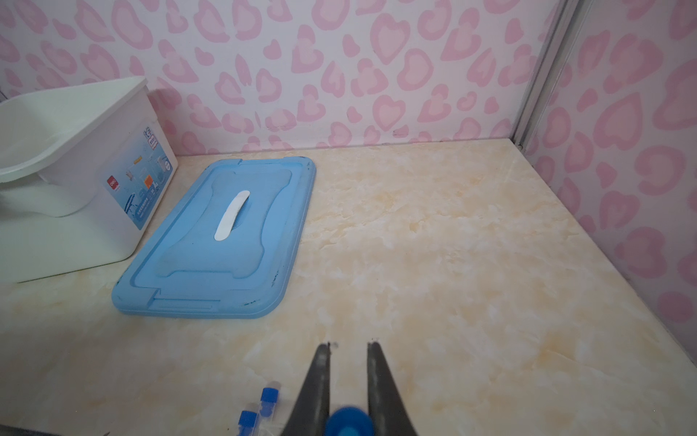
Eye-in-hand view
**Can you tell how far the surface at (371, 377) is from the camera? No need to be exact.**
8 cm

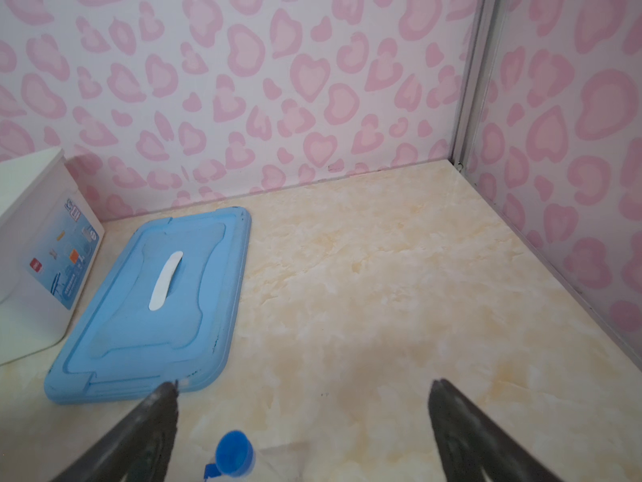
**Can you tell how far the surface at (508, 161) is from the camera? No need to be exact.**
50 cm

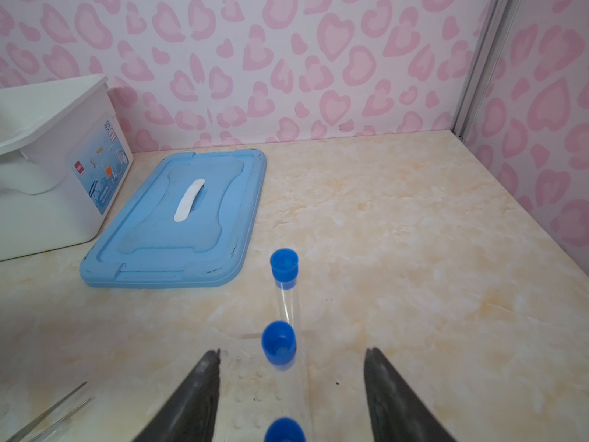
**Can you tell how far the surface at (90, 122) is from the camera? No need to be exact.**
43 cm

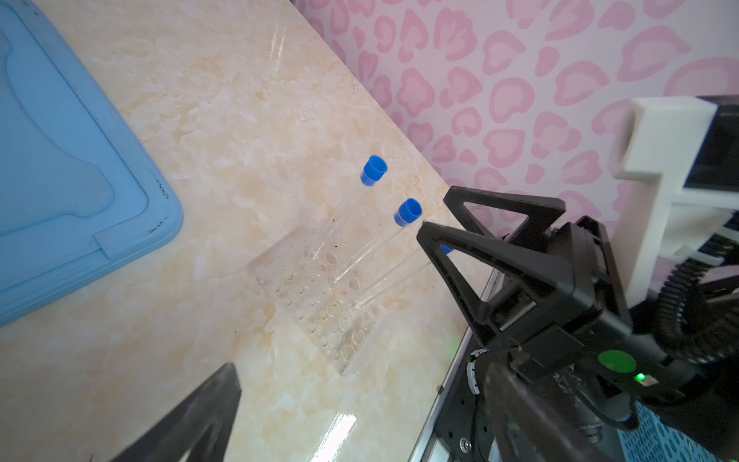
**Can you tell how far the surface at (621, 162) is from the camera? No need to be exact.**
13 cm

